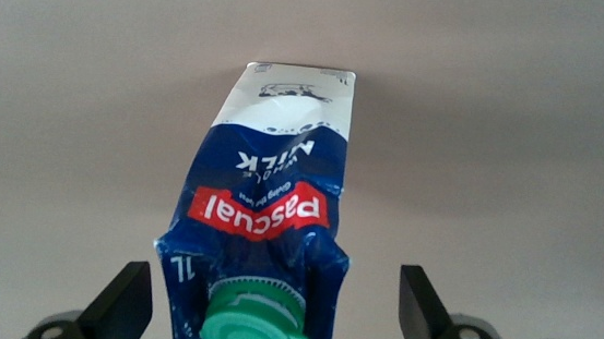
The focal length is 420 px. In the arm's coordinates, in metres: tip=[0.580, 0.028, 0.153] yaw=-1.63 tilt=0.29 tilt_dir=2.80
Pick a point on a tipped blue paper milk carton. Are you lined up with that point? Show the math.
Tipped blue paper milk carton: at (264, 219)
Where the gripper would land: (279, 275)
Offset right in the picture ≈ -0.004 m
Offset up in the picture ≈ 0.028 m
Picture right, in the arm's axes = (cos(yaw), sin(yaw)) = (cos(-1.63), sin(-1.63)) = (-0.059, -0.998)
Picture up, in the arm's axes = (-sin(yaw), cos(yaw)) = (0.998, -0.059)
Move = offset right · picture right + offset up · picture up = -0.004 · (-0.059, -0.998) + 0.028 · (0.998, -0.059) = (0.028, 0.002) m
New position = tip + move = (0.580, 0.028) + (0.028, 0.002) = (0.608, 0.030) m
Distance to move = √(0.028² + 0.002²) = 0.028 m
Lined up (within 0.02 m)? 0.028 ≥ 0.02, so no
